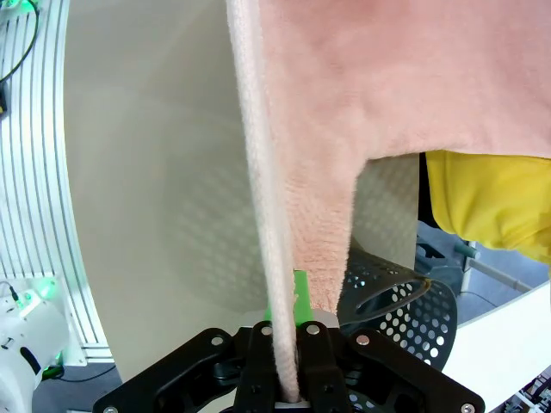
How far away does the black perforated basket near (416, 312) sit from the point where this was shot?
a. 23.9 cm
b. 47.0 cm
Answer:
b
